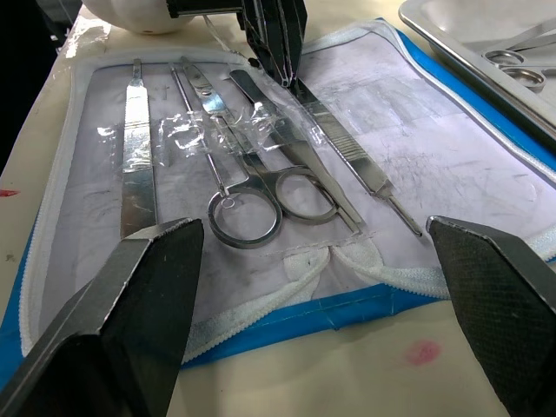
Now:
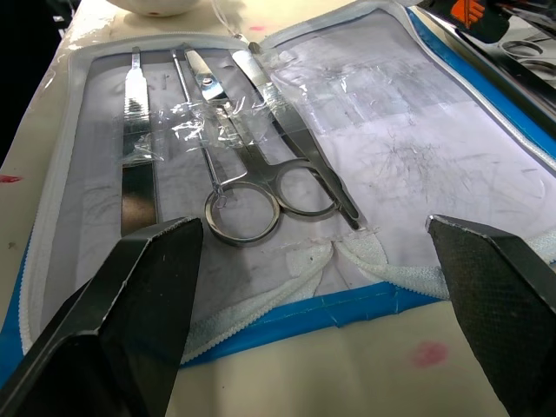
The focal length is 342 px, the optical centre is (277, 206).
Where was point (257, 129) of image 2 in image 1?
[256, 138]
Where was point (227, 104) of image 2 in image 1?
[226, 115]
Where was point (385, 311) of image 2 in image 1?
[381, 313]
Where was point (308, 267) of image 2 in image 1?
[306, 271]
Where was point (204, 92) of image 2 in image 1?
[204, 103]
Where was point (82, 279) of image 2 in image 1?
[83, 280]
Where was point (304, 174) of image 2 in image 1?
[302, 181]
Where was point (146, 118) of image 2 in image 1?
[146, 126]
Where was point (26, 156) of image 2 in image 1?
[26, 161]
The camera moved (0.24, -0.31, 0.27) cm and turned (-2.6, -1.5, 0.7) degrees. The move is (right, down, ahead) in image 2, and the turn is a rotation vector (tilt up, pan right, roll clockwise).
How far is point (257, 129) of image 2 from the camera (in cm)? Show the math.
Same point in image 1: (256, 138)
Lens distortion: small
Without the rotation = (256, 138) rotated by (2.6, 1.5, -0.7) degrees = (264, 122)
Disparity in x = 264 - 257 = 7 px, too small to triangulate
Depth by eye ≈ 13.8 cm
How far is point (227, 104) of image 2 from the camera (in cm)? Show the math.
Same point in image 1: (226, 115)
Lens distortion: small
Without the rotation = (226, 115) rotated by (2.6, 1.5, -0.7) degrees = (233, 99)
Disparity in x = 233 - 227 = 6 px, too small to triangulate
Depth by eye ≈ 14.9 cm
